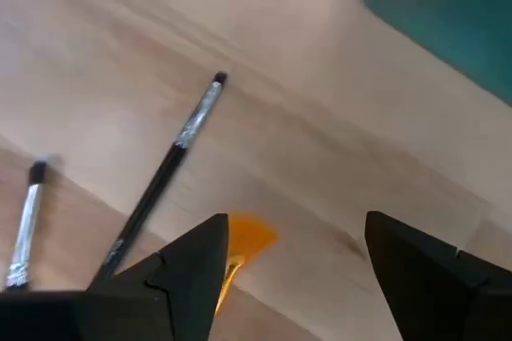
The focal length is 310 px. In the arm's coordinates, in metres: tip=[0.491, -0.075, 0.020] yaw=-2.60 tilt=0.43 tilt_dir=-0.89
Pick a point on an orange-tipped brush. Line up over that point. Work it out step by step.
Orange-tipped brush: at (253, 236)
Going straight down, the gripper lands at: (301, 217)
Gap right in the picture ≈ -0.020 m
Gap up in the picture ≈ -0.008 m
Picture right, in the arm's axes = (cos(yaw), sin(yaw)) = (cos(-2.60), sin(-2.60)) = (-0.857, -0.516)
Picture up, in the arm's axes = (-sin(yaw), cos(yaw)) = (0.516, -0.857)
Move = gap right · picture right + gap up · picture up = -0.020 · (-0.857, -0.516) + (-0.008) · (0.516, -0.857) = (0.013, 0.017) m
New position = tip + move = (0.491, -0.075) + (0.013, 0.017) = (0.504, -0.058) m
Distance to move = √(0.013² + 0.017²) = 0.021 m
Lined up before moving (within 0.02 m)? 0.021 ≥ 0.02, so no
